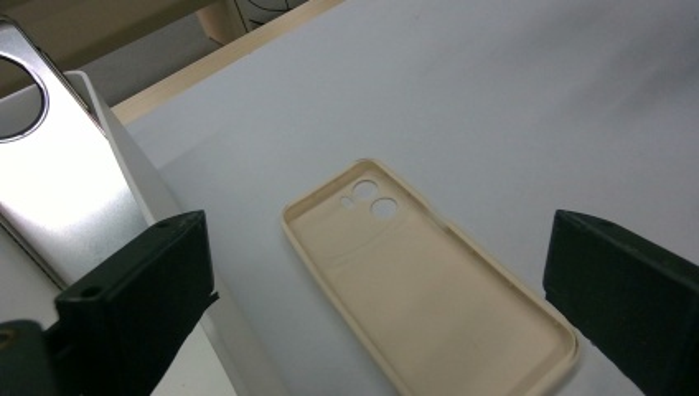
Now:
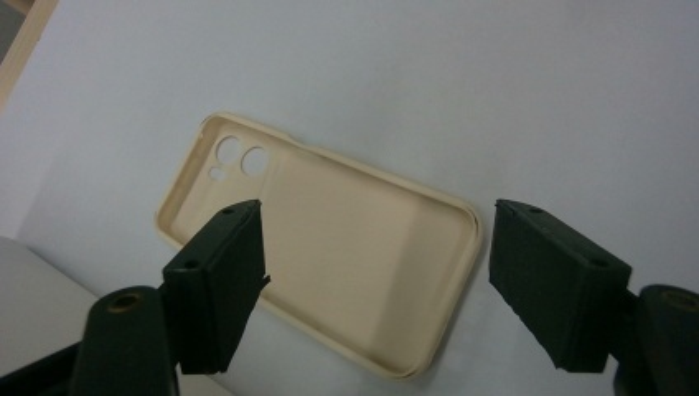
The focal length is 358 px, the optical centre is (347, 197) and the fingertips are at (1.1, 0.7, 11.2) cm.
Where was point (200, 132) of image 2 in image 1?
[350, 167]
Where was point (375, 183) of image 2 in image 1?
[485, 272]
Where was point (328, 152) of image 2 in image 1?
[455, 230]
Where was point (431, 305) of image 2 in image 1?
out of view
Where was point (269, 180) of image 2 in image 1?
[391, 229]
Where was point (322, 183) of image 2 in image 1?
[437, 252]
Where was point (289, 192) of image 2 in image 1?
[404, 245]
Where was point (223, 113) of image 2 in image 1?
[378, 161]
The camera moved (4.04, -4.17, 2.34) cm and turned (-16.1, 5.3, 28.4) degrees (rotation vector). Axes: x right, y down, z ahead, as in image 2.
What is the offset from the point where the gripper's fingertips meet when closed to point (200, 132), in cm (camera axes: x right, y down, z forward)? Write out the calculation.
Same point in image 1: (350, 167)
Lens distortion: small
Without the rotation = (350, 167) rotated by (16.1, -5.3, -28.4) degrees = (276, 75)
Shift in x = 276 − 200 = 76 px
Pixels from centre = 276 − 347 = -71 px
Depth = (focal length × move right − pixels from centre × move ahead) / shift = (358 × 4.04 − (-71) × 2.34) / 76 = (1446.32 − (-166.14)) / 76 = 1612.46 / 76 = 21.2 cm
Right of the camera = (x − centre x) × depth / focal length = (200 − 347) × 21.2 / 358 = -8.7 cm
Down from the camera = (y − centre y) × depth / focal length = (132 − 197) × 21.2 / 358 = -3.8 cm
Offset = (right, down, depth) − fingertips = (-8.7, -3.8, 21.2) − (1.1, 0.7, 11.2) = (-9.8, -4.5, 10.0) cm
Is that point where the fingertips would close? no
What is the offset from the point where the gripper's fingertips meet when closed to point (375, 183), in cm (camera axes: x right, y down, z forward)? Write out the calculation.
Same point in image 1: (485, 272)
Lens distortion: small
Without the rotation = (485, 272) rotated by (16.1, -5.3, -28.4) degrees = (444, 109)
Shift in y = 109 − 183 = -74 px
Pixels from centre = 109 − 197 = -88 px
Depth = (focal length × move down − pixels from centre × move ahead) / shift = (358 × (-4.17) − (-88) × 2.34) / (-74) = (-1492.86 − (-205.92)) / (-74) = -1286.94 / (-74) = 17.4 cm
Right of the camera = (x − centre x) × depth / focal length = (375 − 347) × 17.4 / 358 = 1.4 cm
Down from the camera = (y − centre y) × depth / focal length = (183 − 197) × 17.4 / 358 = -0.7 cm
Offset = (right, down, depth) − fingertips = (1.4, -0.7, 17.4) − (1.1, 0.7, 11.2) = (0.3, -1.4, 6.2) cm
Is that point where the fingertips would close? no
